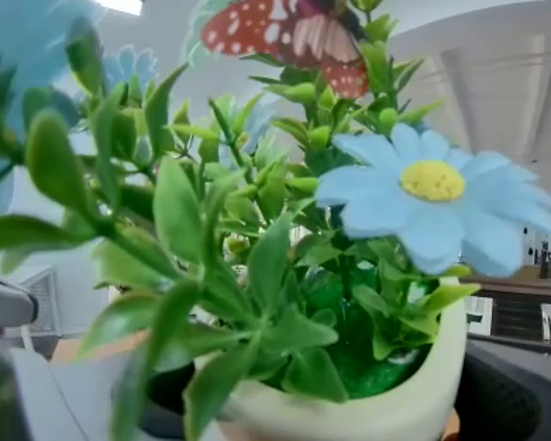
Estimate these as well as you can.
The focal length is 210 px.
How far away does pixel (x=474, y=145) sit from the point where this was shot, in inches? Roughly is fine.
158 in.
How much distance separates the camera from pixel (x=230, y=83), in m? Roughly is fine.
2.74 m.
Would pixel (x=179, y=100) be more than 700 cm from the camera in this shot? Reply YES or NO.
NO.
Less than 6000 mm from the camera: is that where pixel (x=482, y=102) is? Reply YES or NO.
YES.
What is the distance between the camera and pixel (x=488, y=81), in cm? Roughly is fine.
210 cm.
